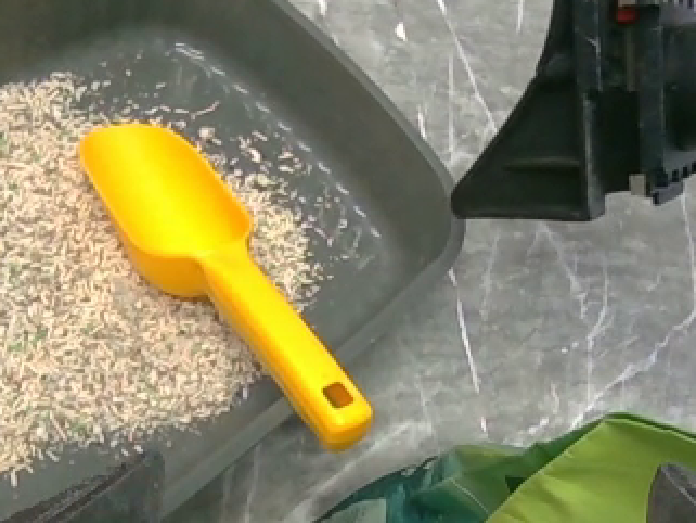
1. which direction should the gripper slide sideways so it gets farther from the litter box at [163, 18]?
right
2. Is 800 mm forward too short, in the sense that the gripper's fingertips would stop short of the litter box at [163, 18]?
no
